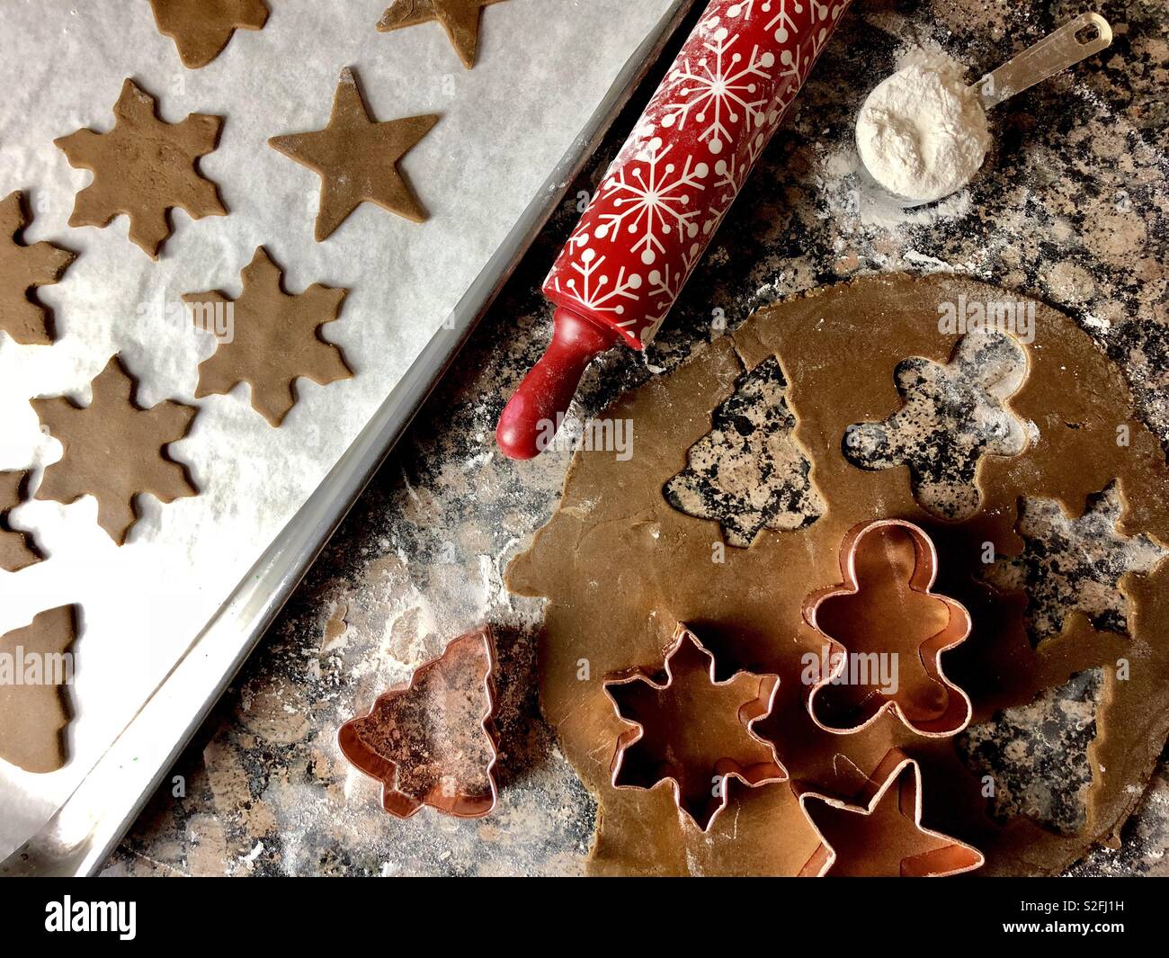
If you measured the tree shaped hole in dough seen at (749, 463) with a tape, what would you get along its longest side? -> 8.3cm
From end to end, how long is the metal measuring scoop? -> 11.8cm
Jaw opening for the tree shaped hole in dough seen at (749, 463)? -> 5.5cm
